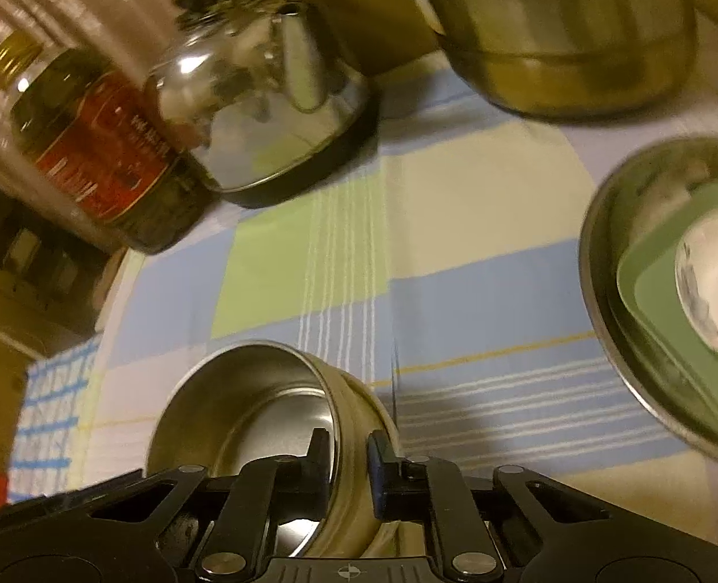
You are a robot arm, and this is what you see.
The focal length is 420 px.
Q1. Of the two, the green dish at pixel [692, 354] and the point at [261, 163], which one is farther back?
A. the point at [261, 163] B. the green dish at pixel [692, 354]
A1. A

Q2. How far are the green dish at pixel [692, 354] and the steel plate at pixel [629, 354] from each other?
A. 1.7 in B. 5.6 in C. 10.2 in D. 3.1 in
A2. A

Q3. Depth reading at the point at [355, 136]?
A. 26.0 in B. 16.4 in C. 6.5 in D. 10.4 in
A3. B

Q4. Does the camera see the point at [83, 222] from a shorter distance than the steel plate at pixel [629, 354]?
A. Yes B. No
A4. B

